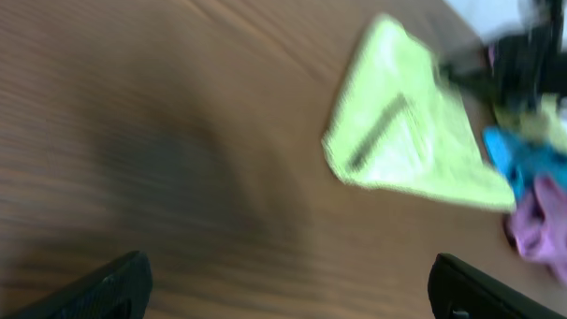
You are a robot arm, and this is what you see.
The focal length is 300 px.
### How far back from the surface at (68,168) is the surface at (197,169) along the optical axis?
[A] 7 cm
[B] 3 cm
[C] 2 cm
[B]

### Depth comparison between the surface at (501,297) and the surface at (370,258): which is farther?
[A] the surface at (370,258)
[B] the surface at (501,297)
[A]

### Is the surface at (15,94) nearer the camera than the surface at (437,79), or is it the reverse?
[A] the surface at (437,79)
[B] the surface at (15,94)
[B]

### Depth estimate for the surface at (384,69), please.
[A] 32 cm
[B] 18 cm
[A]

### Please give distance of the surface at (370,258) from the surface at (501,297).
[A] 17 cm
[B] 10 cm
[A]

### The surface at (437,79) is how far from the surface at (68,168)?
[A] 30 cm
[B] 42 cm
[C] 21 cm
[B]

